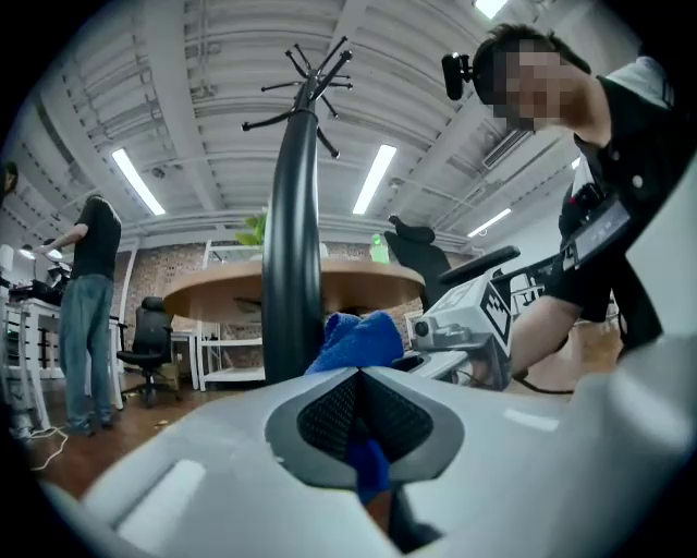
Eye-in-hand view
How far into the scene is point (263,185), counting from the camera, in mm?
2237 millimetres from the camera.
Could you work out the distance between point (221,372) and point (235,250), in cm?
Roughly 172.2 centimetres in a straight line.
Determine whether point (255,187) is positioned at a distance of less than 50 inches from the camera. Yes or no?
no
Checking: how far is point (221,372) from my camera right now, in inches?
Maybe 68.7 inches.
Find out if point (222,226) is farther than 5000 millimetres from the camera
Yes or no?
no
